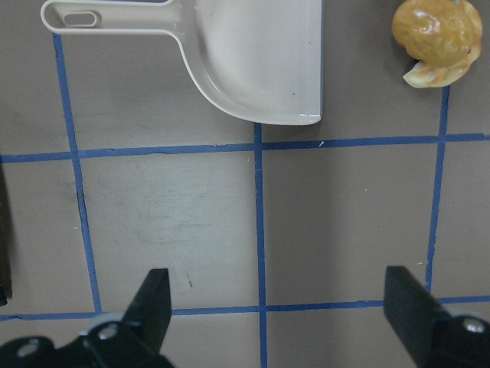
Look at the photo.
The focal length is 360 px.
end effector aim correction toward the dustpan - Left 19 mm; up 137 mm
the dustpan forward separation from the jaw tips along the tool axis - 312 mm
